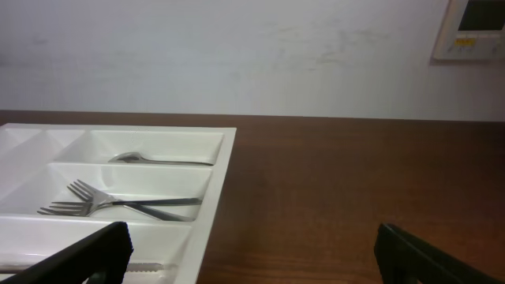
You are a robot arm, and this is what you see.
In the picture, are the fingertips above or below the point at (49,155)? The fingertips appear below the point at (49,155) in the picture.
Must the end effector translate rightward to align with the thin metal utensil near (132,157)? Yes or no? No
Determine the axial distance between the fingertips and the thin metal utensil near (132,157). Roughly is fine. 32 cm more.
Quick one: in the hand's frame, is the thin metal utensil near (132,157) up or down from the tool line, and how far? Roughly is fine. Move 14 cm down.
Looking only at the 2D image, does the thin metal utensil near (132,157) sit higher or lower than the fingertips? In the 2D image, the thin metal utensil near (132,157) appears higher than the fingertips.
